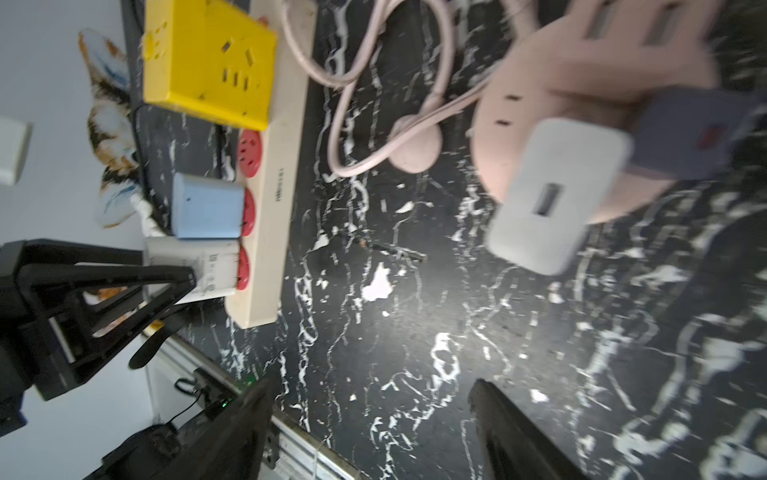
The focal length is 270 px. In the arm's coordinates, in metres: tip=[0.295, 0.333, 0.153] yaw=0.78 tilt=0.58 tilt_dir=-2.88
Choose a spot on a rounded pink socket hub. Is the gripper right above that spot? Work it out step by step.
Rounded pink socket hub: pixel (539, 83)
Going straight down, the gripper lands at: (460, 280)
Error right in the picture ≈ 0.040 m
Error up in the picture ≈ 0.119 m
Picture right, in the arm's axes = (cos(yaw), sin(yaw)) = (cos(0.78), sin(0.78)) = (0.711, 0.703)
Picture up, in the arm's axes = (-sin(yaw), cos(yaw)) = (-0.703, 0.711)
Move = error right · picture right + error up · picture up = 0.040 · (0.711, 0.703) + 0.119 · (-0.703, 0.711) = (-0.055, 0.113) m
Goal = tip + move = (0.295, 0.333) + (-0.055, 0.113) = (0.240, 0.446) m
Length of the move = √((-0.055)² + 0.113²) = 0.126 m
Lined up (within 0.02 m)? 0.126 ≥ 0.02, so no
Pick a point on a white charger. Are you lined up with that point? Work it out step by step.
White charger: pixel (552, 196)
Going straight down, the gripper lands at: (460, 280)
Error right in the picture ≈ 0.048 m
Error up in the picture ≈ 0.065 m
Picture right, in the arm's axes = (cos(yaw), sin(yaw)) = (cos(0.78), sin(0.78)) = (0.711, 0.703)
Picture up, in the arm's axes = (-sin(yaw), cos(yaw)) = (-0.703, 0.711)
Move = error right · picture right + error up · picture up = 0.048 · (0.711, 0.703) + 0.065 · (-0.703, 0.711) = (-0.012, 0.080) m
Goal = tip + move = (0.295, 0.333) + (-0.012, 0.080) = (0.283, 0.413) m
Length of the move = √((-0.012)² + 0.080²) = 0.081 m
Lined up (within 0.02 m)? 0.081 ≥ 0.02, so no
